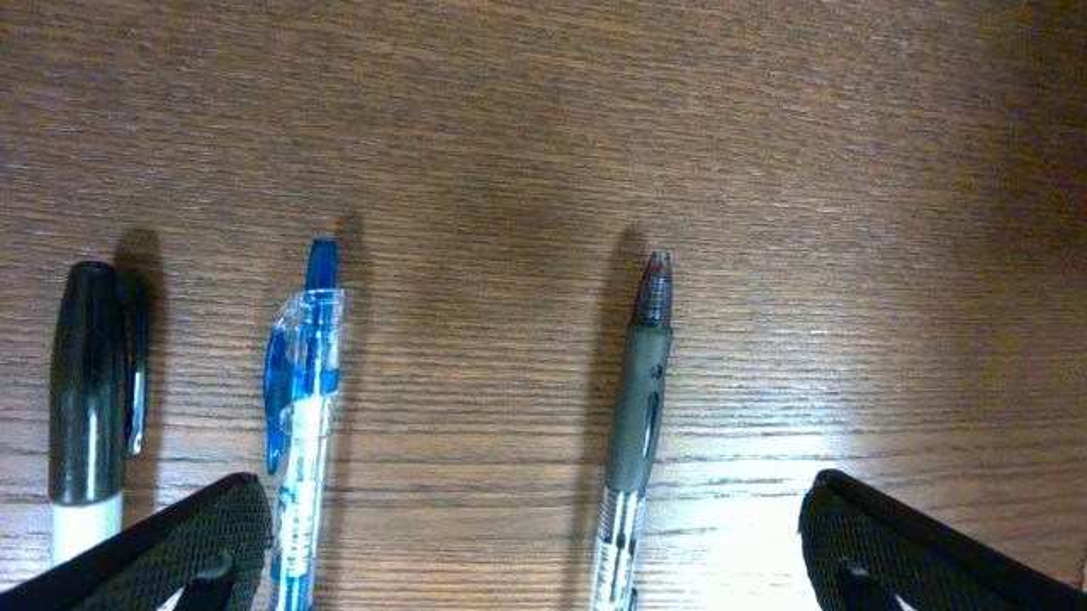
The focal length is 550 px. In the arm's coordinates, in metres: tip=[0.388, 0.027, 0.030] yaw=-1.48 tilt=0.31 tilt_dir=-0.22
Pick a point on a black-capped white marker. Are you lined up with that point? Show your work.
Black-capped white marker: at (84, 399)
Spot straight below the gripper: (525, 418)
Error right in the picture: about -0.090 m
Error up in the picture: about 0.011 m
Picture right, in the arm's axes = (cos(yaw), sin(yaw)) = (cos(-1.48), sin(-1.48)) = (0.091, -0.996)
Picture up, in the arm's axes = (-sin(yaw), cos(yaw)) = (0.996, 0.091)
Move = error right * picture right + error up * picture up = -0.090 * (0.091, -0.996) + 0.011 * (0.996, 0.091) = (0.003, 0.091) m
New position = tip + move = (0.388, 0.027) + (0.003, 0.091) = (0.391, 0.118) m
Distance to move = sqrt(0.003^2 + 0.091^2) = 0.091 m
Lined up (within 0.02 m)? 0.091 >= 0.02, so no
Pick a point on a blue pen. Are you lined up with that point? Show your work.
Blue pen: at (301, 408)
Spot straight below the gripper: (525, 418)
Error right in the picture: about -0.050 m
Error up in the picture: about 0.008 m
Picture right, in the arm's axes = (cos(yaw), sin(yaw)) = (cos(-1.48), sin(-1.48)) = (0.091, -0.996)
Picture up, in the arm's axes = (-sin(yaw), cos(yaw)) = (0.996, 0.091)
Move = error right * picture right + error up * picture up = -0.050 * (0.091, -0.996) + 0.008 * (0.996, 0.091) = (0.003, 0.051) m
New position = tip + move = (0.388, 0.027) + (0.003, 0.051) = (0.391, 0.078) m
Distance to move = sqrt(0.003^2 + 0.051^2) = 0.051 m
Lined up (within 0.02 m)? 0.051 >= 0.02, so no
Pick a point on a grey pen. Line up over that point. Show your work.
Grey pen: at (641, 399)
Spot straight below the gripper: (525, 418)
Error right in the picture: about 0.026 m
Error up in the picture: about 0.008 m
Picture right, in the arm's axes = (cos(yaw), sin(yaw)) = (cos(-1.48), sin(-1.48)) = (0.091, -0.996)
Picture up, in the arm's axes = (-sin(yaw), cos(yaw)) = (0.996, 0.091)
Move = error right * picture right + error up * picture up = 0.026 * (0.091, -0.996) + 0.008 * (0.996, 0.091) = (0.010, -0.025) m
New position = tip + move = (0.388, 0.027) + (0.010, -0.025) = (0.398, 0.002) m
Distance to move = sqrt(0.010^2 + (-0.025)^2) = 0.027 m
Lined up before the move (within 0.02 m)? 0.027 >= 0.02, so no
